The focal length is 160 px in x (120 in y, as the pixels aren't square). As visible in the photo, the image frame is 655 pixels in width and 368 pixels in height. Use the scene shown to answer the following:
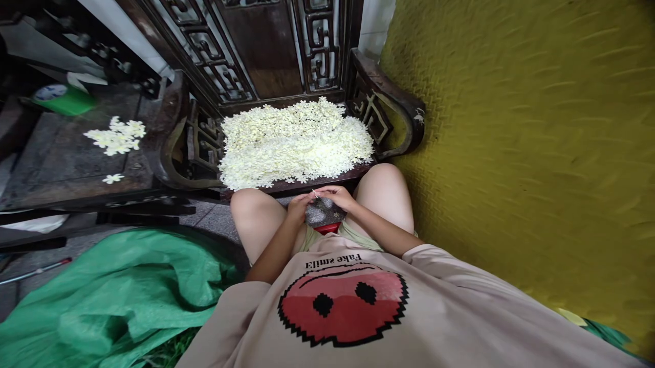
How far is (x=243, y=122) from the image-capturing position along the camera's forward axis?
0.644 metres

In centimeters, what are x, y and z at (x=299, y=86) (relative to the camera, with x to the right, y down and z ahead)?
(-8.8, -49.5, 61.6)

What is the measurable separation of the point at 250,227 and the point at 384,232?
12.38 inches

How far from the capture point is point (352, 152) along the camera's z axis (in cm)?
59.2

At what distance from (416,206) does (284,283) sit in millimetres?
450

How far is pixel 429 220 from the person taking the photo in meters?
0.446

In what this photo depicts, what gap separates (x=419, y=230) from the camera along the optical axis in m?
0.509

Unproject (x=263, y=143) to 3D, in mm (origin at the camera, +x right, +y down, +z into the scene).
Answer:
(-219, -204, 599)

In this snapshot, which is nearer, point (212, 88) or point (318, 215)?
point (212, 88)

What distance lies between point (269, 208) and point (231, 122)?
516 millimetres

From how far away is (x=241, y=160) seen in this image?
0.508 meters

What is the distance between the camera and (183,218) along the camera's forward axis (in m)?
0.890

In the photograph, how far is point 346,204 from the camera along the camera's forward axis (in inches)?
15.94

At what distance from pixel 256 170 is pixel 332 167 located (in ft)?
0.845

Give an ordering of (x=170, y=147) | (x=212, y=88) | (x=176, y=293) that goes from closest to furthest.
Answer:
(x=170, y=147) → (x=176, y=293) → (x=212, y=88)

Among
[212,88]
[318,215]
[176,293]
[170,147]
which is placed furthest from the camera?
[318,215]

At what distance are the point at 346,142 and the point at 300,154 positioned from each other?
175 millimetres

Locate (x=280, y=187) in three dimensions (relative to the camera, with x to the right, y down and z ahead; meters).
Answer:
(-0.150, 0.012, 0.567)

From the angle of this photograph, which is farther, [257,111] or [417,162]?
[257,111]

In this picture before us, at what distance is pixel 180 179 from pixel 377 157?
60.1 cm

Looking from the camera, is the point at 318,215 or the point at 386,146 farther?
the point at 318,215

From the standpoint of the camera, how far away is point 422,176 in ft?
1.440

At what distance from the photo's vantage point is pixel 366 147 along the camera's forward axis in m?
0.606
